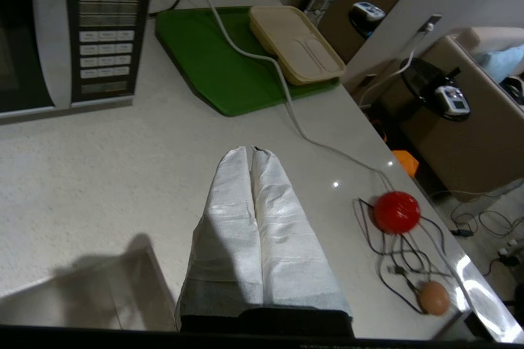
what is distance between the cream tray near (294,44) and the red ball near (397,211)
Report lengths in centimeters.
42.4cm
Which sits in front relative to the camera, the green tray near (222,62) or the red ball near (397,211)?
the red ball
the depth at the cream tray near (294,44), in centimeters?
71.2cm
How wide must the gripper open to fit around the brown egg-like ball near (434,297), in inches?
2.0in
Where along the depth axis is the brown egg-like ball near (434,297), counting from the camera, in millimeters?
514mm
